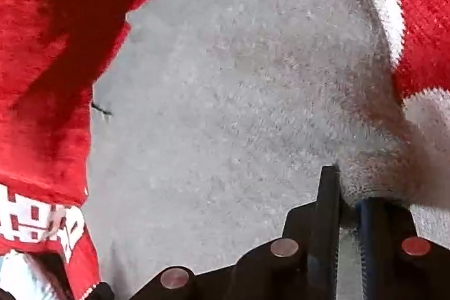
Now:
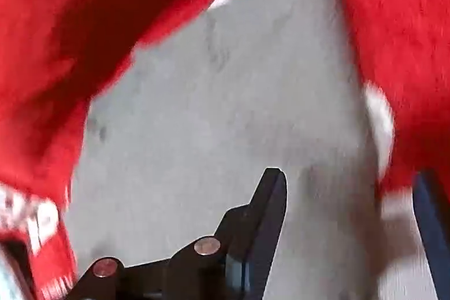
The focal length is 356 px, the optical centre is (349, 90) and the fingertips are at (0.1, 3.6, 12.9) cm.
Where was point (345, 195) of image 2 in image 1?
[355, 101]
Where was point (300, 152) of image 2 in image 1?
[299, 62]
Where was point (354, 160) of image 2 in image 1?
[360, 53]
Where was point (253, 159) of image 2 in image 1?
[257, 90]
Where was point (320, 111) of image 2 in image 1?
[315, 9]
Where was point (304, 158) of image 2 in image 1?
[304, 67]
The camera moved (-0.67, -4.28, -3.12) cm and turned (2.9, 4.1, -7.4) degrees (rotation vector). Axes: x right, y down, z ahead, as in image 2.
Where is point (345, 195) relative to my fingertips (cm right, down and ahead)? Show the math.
Match in image 1: (355, 101)
Lens distortion: small
Without the rotation = (355, 101) rotated by (-2.9, -4.1, 7.4) degrees = (327, 118)
Shift in y = 118 - 195 = -77 px
Pixels from centre = 118 - 90 = 28 px
Depth = (focal length × move down - pixels from centre × move ahead) / shift = (356 × (-4.28) - 28 × (-3.12)) / (-77) = (-1523.68 - (-87.36)) / (-77) = -1436.32 / (-77) = 18.7 cm
Right of the camera ≈ -0.2 cm
Down from the camera ≈ 5.7 cm
Offset = (right, down, depth) - fingertips = (-0.2, 5.7, 18.7) - (0.1, 3.6, 12.9) = (-0.3, 2.1, 5.8) cm
Between the fingers? no
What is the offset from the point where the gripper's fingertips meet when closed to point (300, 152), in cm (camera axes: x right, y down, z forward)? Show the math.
Match in image 1: (299, 62)
Lens distortion: small
Without the rotation = (299, 62) rotated by (-2.9, -4.1, 7.4) degrees = (276, 72)
Shift in y = 72 - 152 = -80 px
Pixels from centre = 72 - 90 = -18 px
Depth = (focal length × move down - pixels from centre × move ahead) / shift = (356 × (-4.28) - (-18) × (-3.12)) / (-80) = (-1523.68 - 56.16) / (-80) = -1579.84 / (-80) = 19.7 cm
Right of the camera = (x - centre x) × depth / focal length = (300 - 349) × 19.7 / 356 = -2.7 cm
Down from the camera = (y - centre y) × depth / focal length = (152 - 90) × 19.7 / 356 = 3.4 cm
Offset = (right, down, depth) - fingertips = (-2.7, 3.4, 19.7) - (0.1, 3.6, 12.9) = (-2.8, -0.2, 6.8) cm
Between the fingers? no
